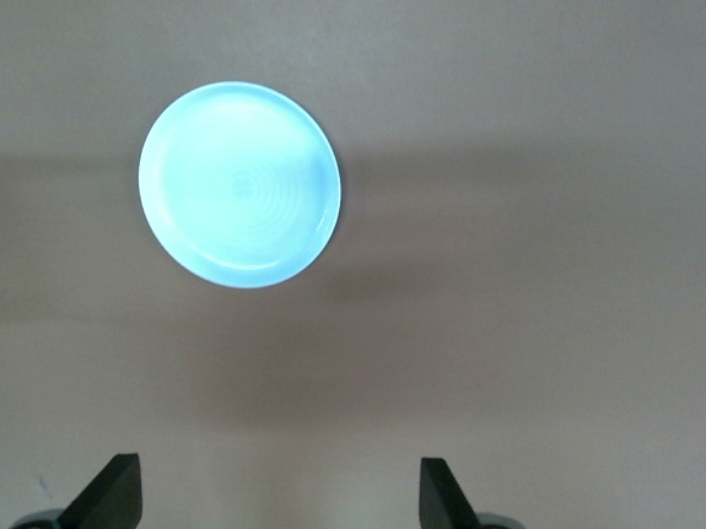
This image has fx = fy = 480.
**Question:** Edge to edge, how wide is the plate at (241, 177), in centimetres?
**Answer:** 18.4 cm

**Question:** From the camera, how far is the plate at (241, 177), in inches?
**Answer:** 17.4 in

